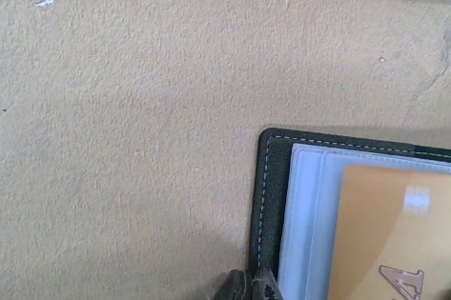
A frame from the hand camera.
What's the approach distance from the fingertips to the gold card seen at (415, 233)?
Around 1 centimeter forward.
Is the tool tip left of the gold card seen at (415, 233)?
yes
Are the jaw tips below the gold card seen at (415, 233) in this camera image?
Yes.
